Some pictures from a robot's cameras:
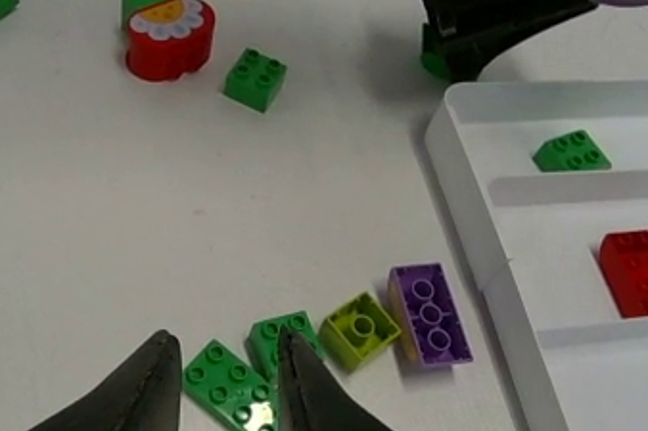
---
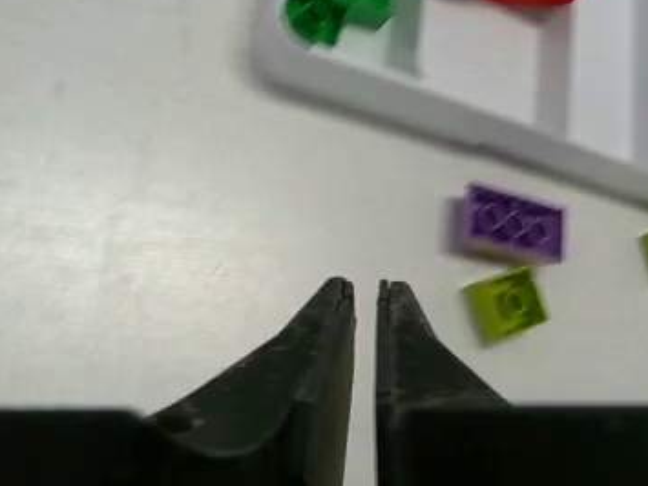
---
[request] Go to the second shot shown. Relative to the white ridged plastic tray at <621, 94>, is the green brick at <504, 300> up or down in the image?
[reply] down
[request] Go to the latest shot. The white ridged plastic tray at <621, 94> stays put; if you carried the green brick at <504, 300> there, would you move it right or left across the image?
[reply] right
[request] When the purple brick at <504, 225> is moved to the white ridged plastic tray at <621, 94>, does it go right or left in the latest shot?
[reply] right
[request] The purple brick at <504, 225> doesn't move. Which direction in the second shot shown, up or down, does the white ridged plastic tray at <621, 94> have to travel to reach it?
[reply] down
